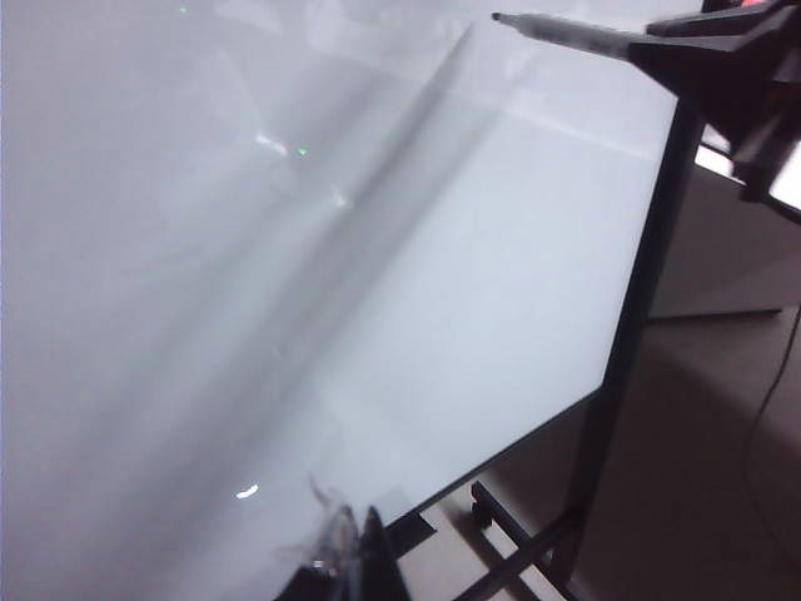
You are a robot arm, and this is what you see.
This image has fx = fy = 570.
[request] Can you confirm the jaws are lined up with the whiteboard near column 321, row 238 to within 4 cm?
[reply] no
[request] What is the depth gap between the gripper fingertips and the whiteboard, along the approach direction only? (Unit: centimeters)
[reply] 28.5 cm
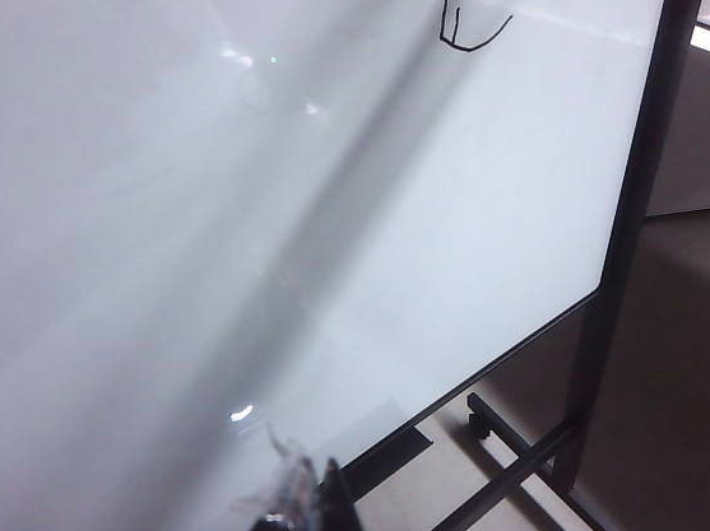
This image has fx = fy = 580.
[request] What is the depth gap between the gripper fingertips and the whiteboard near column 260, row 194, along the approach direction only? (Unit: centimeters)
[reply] 27.2 cm
